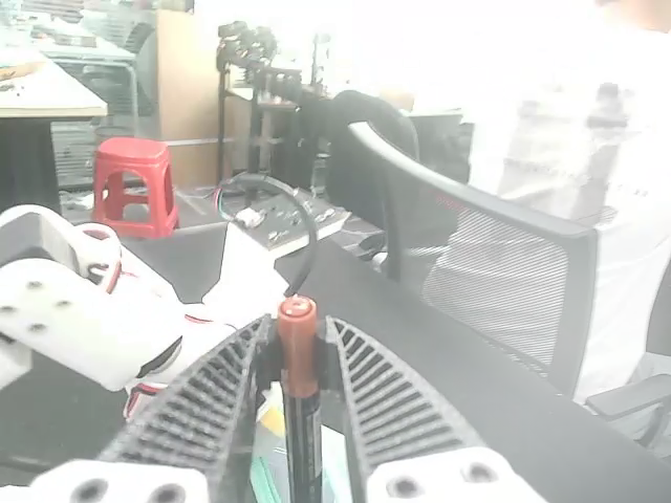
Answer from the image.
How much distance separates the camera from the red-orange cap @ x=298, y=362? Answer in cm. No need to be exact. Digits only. 13
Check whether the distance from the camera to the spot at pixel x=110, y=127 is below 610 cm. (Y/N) Y
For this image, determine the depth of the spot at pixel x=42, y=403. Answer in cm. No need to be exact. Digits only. 42
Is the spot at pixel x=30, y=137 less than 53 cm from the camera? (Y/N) N
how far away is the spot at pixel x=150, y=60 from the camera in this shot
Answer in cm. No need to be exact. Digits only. 248
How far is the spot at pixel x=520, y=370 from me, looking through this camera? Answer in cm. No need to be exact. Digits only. 55
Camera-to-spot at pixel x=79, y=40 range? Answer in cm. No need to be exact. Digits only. 233
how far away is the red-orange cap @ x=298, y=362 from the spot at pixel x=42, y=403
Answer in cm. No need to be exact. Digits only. 40
